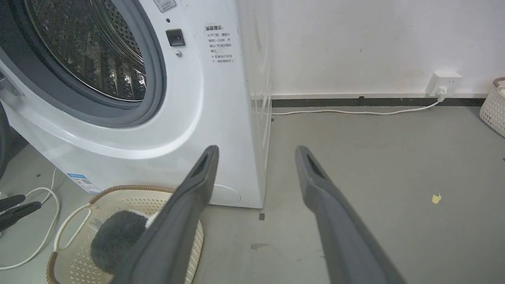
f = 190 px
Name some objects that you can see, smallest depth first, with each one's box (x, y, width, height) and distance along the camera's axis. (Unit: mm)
1. beige laundry basket: [47, 185, 157, 99], 415 mm
2. dark gray fluffy cloth: [90, 211, 58, 63], 423 mm
3. white washing machine: [0, 0, 271, 208], 490 mm
4. white power cord: [272, 87, 175, 29], 734 mm

